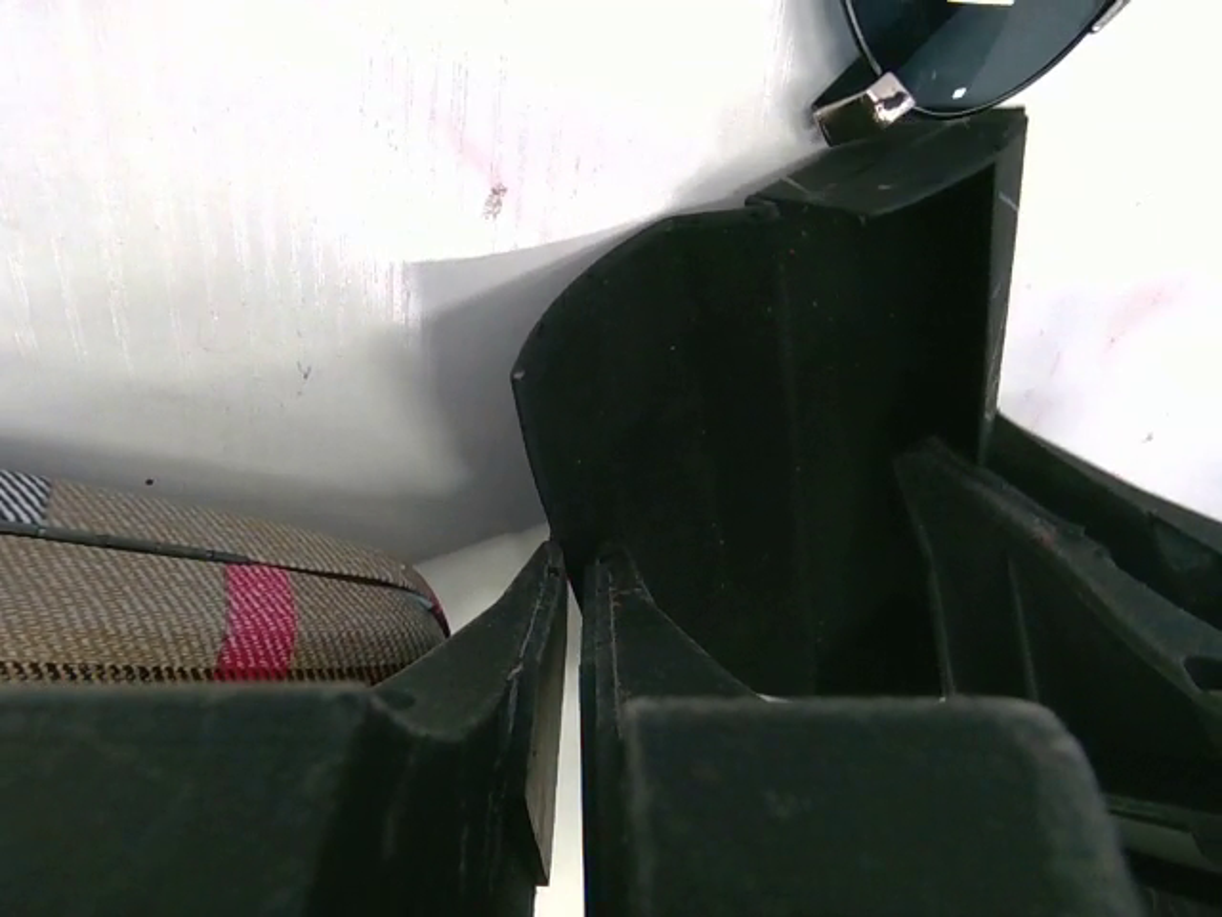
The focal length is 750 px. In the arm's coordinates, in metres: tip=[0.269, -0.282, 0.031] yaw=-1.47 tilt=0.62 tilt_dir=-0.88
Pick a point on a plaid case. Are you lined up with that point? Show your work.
Plaid case: at (193, 612)
Spot straight below the gripper: (546, 519)
Offset right in the image ≈ -0.065 m
Offset up in the image ≈ 0.028 m (measured in the arm's xy plane; from this camera angle, the point appears below the landing spot)
Image right, in the arm's axes = (cos(yaw), sin(yaw)) = (cos(-1.47), sin(-1.47)) = (0.101, -0.995)
Image up, in the arm's axes = (-sin(yaw), cos(yaw)) = (0.995, 0.101)
Move = offset right × image right + offset up × image up = -0.065 × (0.101, -0.995) + 0.028 × (0.995, 0.101) = (0.021, 0.068) m
Goal = tip + move = (0.269, -0.282) + (0.021, 0.068) = (0.290, -0.214) m
Length of the move = √(0.021² + 0.068²) = 0.071 m
Lined up (within 0.02 m)? 0.071 ≥ 0.02, so no
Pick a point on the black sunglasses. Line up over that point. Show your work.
Black sunglasses: at (965, 54)
Spot straight below the gripper: (546, 519)
Offset right in the image ≈ 0.080 m
Offset up in the image ≈ 0.087 m
Image right, in the arm's axes = (cos(yaw), sin(yaw)) = (cos(-1.47), sin(-1.47)) = (0.101, -0.995)
Image up, in the arm's axes = (-sin(yaw), cos(yaw)) = (0.995, 0.101)
Move = offset right × image right + offset up × image up = 0.080 × (0.101, -0.995) + 0.087 × (0.995, 0.101) = (0.095, -0.071) m
Goal = tip + move = (0.269, -0.282) + (0.095, -0.071) = (0.364, -0.353) m
Length of the move = √(0.095² + (-0.071)²) = 0.119 m
Lined up before moving (within 0.02 m)? 0.119 ≥ 0.02, so no
